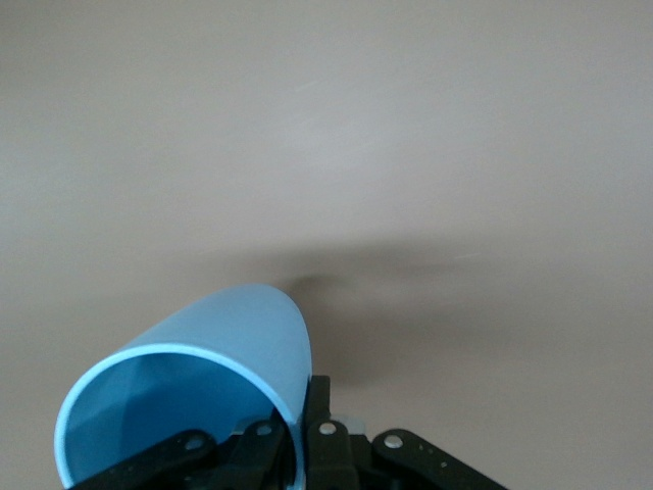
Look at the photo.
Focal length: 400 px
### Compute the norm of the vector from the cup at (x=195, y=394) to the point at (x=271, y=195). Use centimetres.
approx. 16 cm

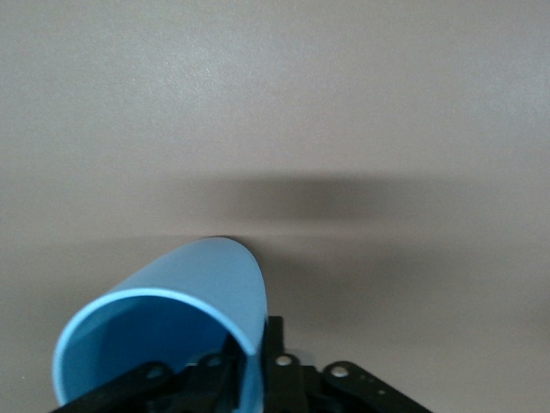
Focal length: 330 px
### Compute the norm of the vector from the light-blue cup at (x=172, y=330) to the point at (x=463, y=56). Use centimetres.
approx. 24 cm

